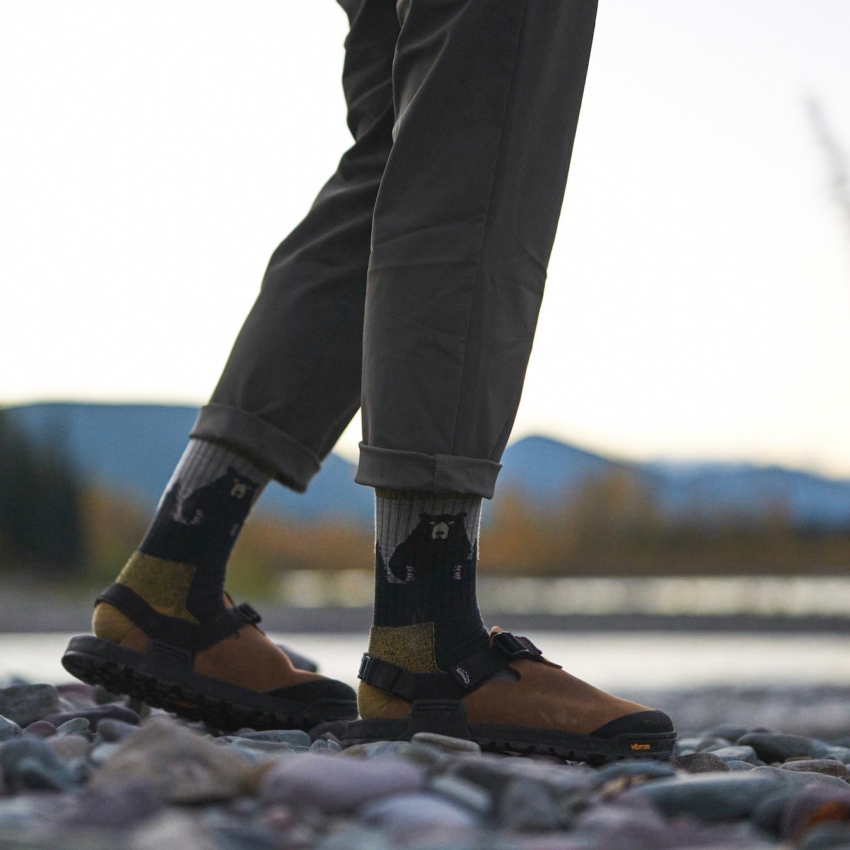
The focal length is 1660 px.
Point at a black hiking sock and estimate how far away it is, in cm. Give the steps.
Position in the image: (427, 578)
Endpoints: (425, 493), (429, 668)
Size in the image = √((429 - 425)² + (668 - 493)²) = 175 px
Physical size ≈ 15.8 cm
Depth = focal length · physical size / size in the image = 1660 · 15.8 / 175 = 149.9 cm
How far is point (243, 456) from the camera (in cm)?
167.4
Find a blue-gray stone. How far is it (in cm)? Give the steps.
Position in the image: (708, 795)
Endpoints: (618, 800), (780, 787)
Size in the image = √((780 - 618)² + (800 - 787)²) = 163 px
Physical size ≈ 12.2 cm
Depth = focal length · physical size / size in the image = 1660 · 12.2 / 163 = 124.2 cm
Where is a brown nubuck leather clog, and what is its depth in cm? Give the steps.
Position in the image: (512, 707)
Endpoints: (358, 675), (675, 732)
Size in the image = √((675 - 358)² + (732 - 675)²) = 322 px
Physical size ≈ 29.1 cm
Depth = focal length · physical size / size in the image = 1660 · 29.1 / 322 = 150.0 cm
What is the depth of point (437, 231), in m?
1.473
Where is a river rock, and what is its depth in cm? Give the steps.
Position in the image: (336, 782)
Endpoints: (258, 787), (421, 776)
Size in the image = √((421 - 258)² + (787 - 776)²) = 163 px
Physical size ≈ 11.8 cm
Depth = focal length · physical size / size in the image = 1660 · 11.8 / 163 = 120.2 cm
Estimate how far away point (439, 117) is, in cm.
149.0
